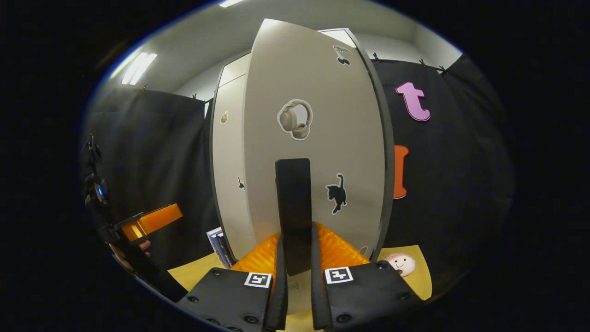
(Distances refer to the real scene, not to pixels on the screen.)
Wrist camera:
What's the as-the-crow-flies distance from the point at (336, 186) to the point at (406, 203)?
Roughly 522 mm.
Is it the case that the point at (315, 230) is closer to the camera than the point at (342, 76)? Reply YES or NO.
YES
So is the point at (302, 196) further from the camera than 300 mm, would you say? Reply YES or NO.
NO
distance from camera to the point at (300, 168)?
I'd say 132 mm.
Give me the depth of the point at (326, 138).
156 mm, roughly.
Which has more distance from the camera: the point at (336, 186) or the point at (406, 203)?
The point at (406, 203) is the farther one.
